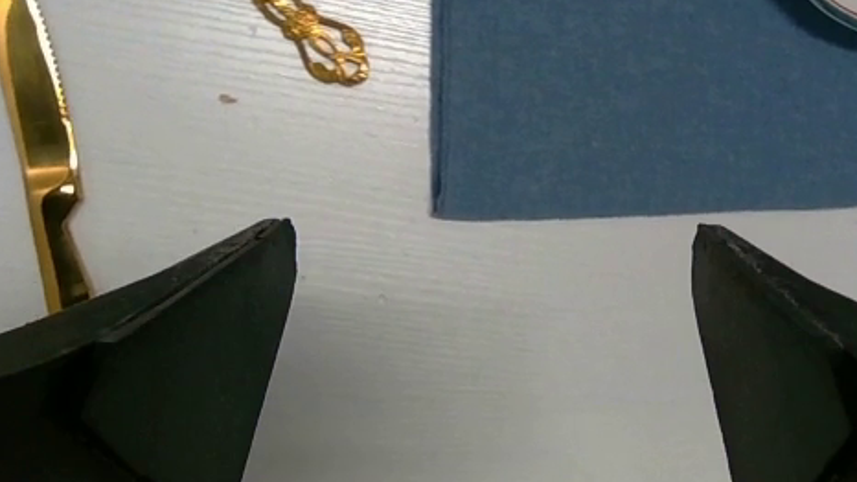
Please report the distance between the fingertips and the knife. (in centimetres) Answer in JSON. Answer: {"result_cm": 21.9}
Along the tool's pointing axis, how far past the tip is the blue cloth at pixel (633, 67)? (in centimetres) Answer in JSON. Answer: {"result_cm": 17.2}
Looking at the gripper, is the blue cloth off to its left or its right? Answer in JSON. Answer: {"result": "right"}
